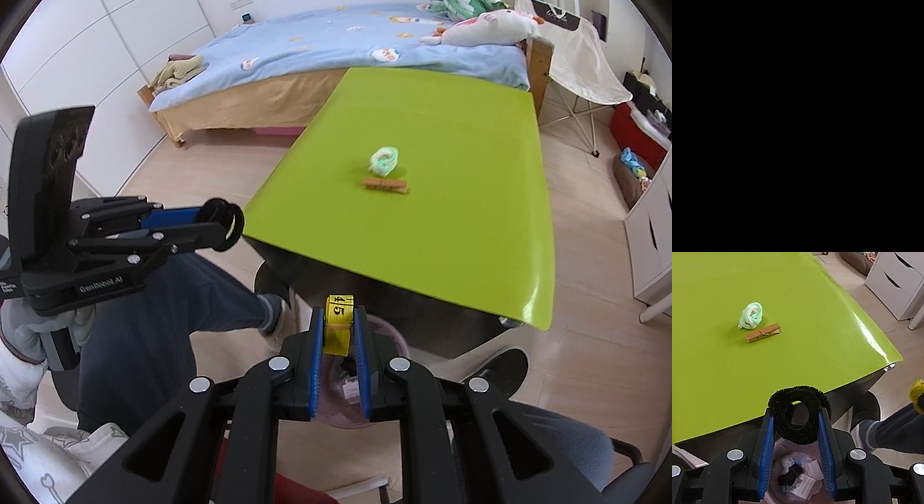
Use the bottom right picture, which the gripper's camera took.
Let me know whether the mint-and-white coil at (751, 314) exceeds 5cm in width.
no
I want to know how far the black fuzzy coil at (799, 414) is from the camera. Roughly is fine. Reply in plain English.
The black fuzzy coil at (799, 414) lies at roughly 12cm from the camera.
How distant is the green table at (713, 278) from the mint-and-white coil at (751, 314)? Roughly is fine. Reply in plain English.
The mint-and-white coil at (751, 314) and the green table at (713, 278) are 18cm apart.
